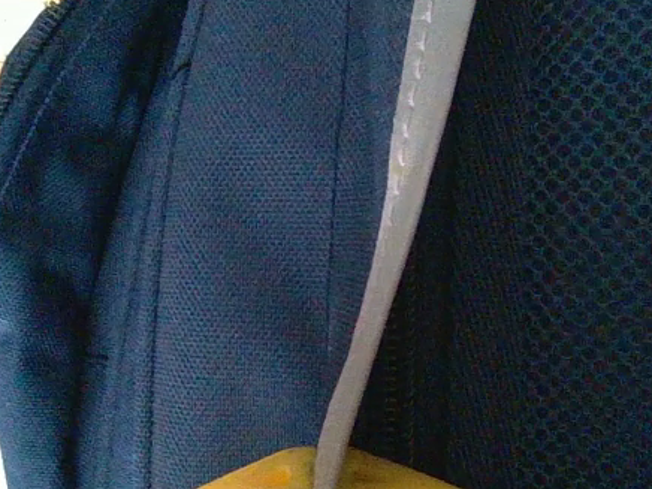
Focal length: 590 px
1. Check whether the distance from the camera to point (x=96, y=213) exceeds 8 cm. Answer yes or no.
yes
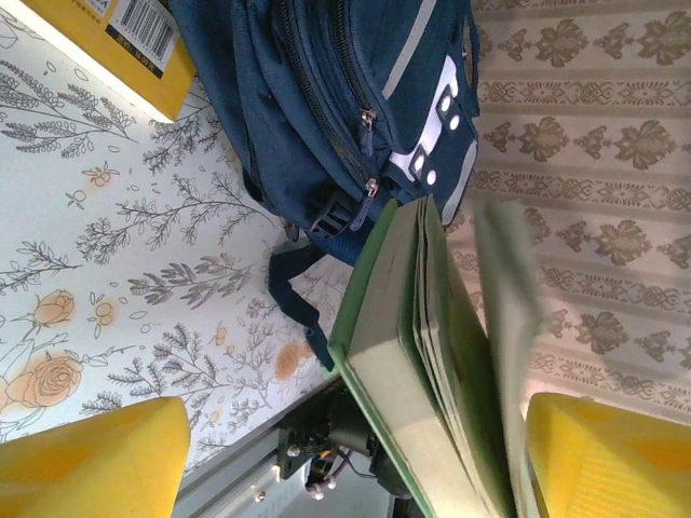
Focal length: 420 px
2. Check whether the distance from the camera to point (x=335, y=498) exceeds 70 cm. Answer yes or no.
no
